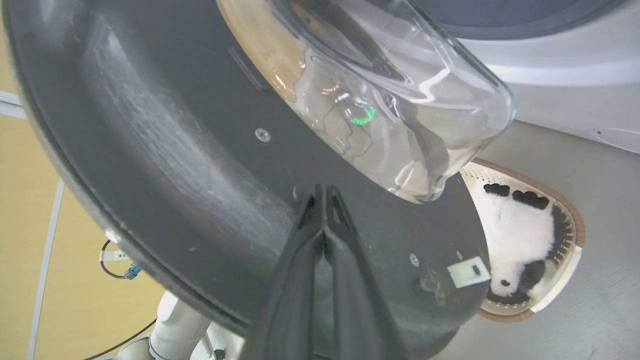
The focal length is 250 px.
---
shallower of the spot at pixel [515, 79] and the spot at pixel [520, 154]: spot at pixel [515, 79]
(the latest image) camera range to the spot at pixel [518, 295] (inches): 15.7
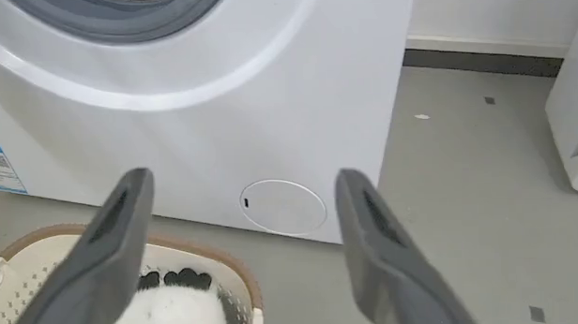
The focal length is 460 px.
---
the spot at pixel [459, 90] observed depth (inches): 37.7
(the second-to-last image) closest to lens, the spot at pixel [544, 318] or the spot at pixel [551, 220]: spot at pixel [551, 220]
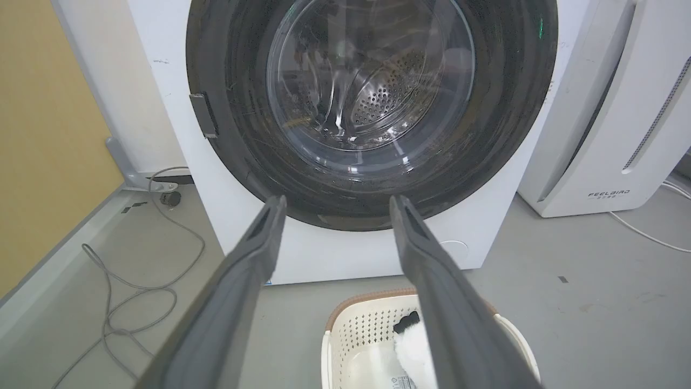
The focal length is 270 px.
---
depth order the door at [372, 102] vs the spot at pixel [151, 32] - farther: door at [372, 102]
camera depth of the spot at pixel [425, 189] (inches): 17.7
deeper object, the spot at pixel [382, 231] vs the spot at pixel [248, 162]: spot at pixel [382, 231]
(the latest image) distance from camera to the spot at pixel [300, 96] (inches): 16.5
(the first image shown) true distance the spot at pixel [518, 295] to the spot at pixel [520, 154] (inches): 11.1
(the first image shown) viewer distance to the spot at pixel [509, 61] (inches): 13.6
